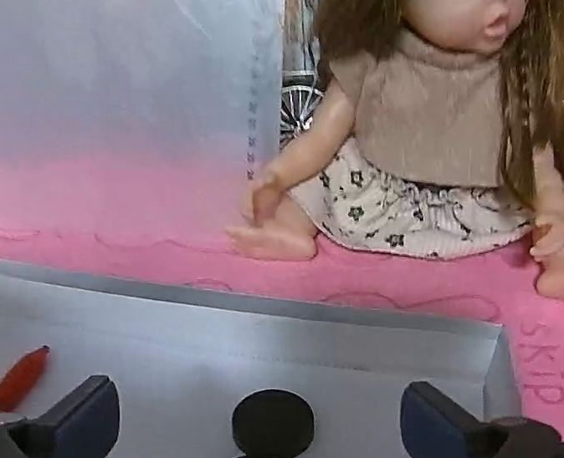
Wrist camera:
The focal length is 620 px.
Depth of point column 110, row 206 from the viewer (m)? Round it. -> Approx. 0.39 m.
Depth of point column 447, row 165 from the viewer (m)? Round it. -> Approx. 0.34 m.
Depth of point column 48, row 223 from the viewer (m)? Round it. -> Approx. 0.39 m.
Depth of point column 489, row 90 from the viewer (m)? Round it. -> Approx. 0.32 m.
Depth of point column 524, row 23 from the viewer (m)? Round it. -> Approx. 0.31 m.
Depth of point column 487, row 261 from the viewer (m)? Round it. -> Approx. 0.35 m.
